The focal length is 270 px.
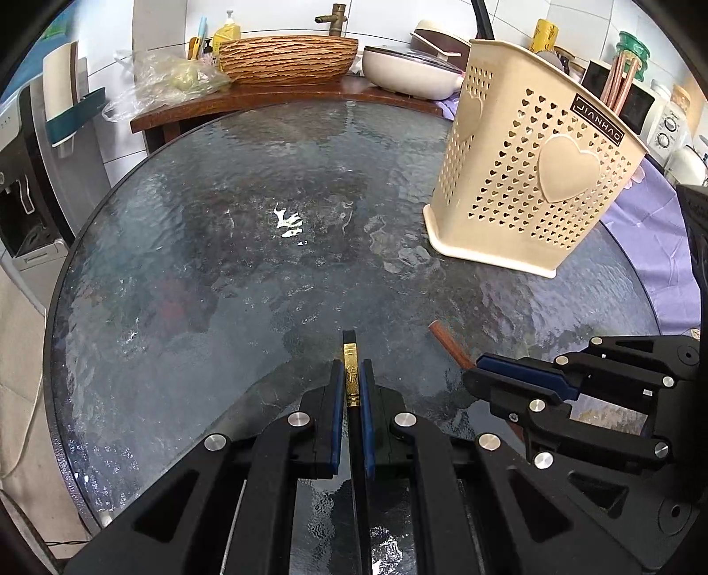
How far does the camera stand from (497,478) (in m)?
0.048

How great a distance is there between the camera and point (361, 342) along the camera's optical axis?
0.481 feet

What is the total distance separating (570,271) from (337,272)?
248mm

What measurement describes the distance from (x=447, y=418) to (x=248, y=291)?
133mm

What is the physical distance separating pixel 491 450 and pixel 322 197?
21.7cm

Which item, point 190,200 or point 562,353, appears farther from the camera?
point 190,200

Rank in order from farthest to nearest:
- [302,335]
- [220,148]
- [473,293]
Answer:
[220,148] > [473,293] > [302,335]

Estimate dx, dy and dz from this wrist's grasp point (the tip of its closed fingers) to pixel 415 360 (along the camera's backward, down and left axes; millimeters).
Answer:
(-14, 0, -34)

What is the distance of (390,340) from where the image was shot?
0.490ft

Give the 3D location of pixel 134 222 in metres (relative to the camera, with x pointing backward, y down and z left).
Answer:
(-0.179, -0.068, 0.198)

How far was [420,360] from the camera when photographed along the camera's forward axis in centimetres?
14.4

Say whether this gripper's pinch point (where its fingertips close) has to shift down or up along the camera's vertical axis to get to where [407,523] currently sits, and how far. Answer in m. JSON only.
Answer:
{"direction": "down", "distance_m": 0.070}

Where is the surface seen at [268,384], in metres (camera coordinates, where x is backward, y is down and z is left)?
(-0.125, 0.043, 0.042)

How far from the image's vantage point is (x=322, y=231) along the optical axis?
7.70 inches

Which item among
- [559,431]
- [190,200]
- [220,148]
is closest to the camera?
[559,431]

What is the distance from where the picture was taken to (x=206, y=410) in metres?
0.112

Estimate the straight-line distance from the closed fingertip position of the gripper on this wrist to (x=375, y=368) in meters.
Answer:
0.014

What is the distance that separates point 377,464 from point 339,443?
0.050 ft

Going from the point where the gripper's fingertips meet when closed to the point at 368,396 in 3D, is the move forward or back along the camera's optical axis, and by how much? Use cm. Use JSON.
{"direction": "back", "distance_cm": 3.8}

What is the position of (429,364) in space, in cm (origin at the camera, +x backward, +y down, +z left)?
(-14.3, 3.7, -4.2)

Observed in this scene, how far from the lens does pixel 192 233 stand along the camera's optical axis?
0.585 ft

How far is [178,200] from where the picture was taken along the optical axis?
20.1 centimetres

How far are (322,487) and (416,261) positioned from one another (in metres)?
0.154

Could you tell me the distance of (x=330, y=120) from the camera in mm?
356

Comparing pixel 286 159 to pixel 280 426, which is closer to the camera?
pixel 280 426

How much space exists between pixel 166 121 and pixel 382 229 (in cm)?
63.2

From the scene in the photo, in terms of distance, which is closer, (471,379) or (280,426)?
(280,426)
